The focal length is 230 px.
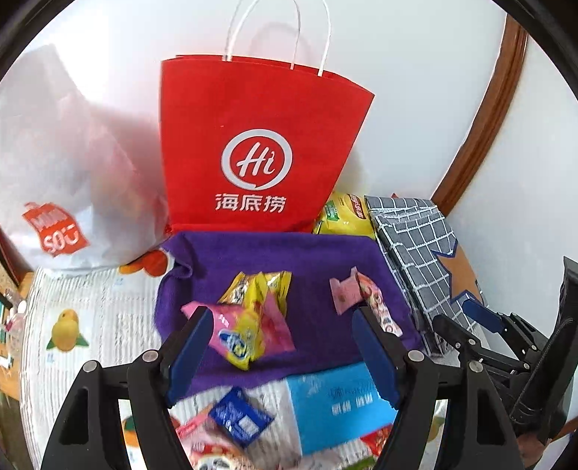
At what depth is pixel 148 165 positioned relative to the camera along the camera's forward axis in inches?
12.49

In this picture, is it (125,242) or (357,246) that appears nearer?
(125,242)

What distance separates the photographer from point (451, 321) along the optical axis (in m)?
0.15

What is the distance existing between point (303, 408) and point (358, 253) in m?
0.28

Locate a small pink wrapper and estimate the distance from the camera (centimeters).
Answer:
[343, 295], 31.6 centimeters

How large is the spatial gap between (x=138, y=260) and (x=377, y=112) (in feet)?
1.60

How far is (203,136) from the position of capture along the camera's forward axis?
21.7 centimetres

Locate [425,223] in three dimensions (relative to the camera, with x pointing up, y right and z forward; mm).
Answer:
(31, 316, 463)

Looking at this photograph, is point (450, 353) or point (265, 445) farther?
point (450, 353)

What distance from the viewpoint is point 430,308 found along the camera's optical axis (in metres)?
0.31

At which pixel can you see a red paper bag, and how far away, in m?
(257, 148), 0.247 m

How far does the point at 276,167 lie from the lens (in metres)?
0.27

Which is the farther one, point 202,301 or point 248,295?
point 202,301

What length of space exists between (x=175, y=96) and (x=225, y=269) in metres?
0.24

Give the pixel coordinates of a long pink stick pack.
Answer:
(378, 308)

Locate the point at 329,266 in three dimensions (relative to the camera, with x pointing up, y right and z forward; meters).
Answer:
(-0.051, 0.067, 0.371)

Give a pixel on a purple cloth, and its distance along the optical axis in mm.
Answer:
[317, 260], 372 mm

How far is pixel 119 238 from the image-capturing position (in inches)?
9.29

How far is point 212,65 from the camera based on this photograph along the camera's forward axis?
161 millimetres

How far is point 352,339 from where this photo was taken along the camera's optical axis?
0.29 meters

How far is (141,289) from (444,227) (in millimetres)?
617

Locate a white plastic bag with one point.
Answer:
(64, 170)
